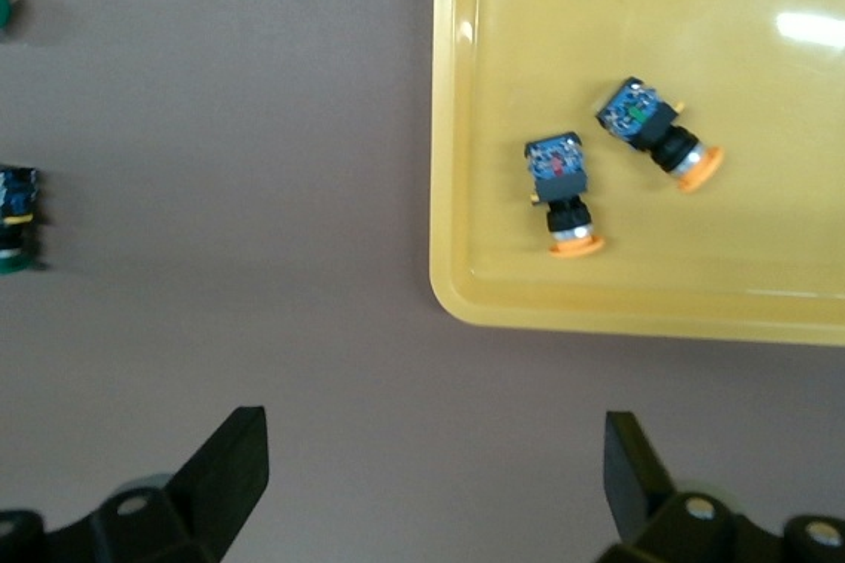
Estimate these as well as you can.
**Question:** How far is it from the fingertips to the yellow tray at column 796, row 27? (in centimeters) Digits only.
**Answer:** 34.5

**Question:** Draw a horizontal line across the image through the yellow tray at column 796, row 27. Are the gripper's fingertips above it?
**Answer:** no

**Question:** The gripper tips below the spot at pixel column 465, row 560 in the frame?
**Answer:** no

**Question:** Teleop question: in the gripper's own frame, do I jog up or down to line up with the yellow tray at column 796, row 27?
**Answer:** up

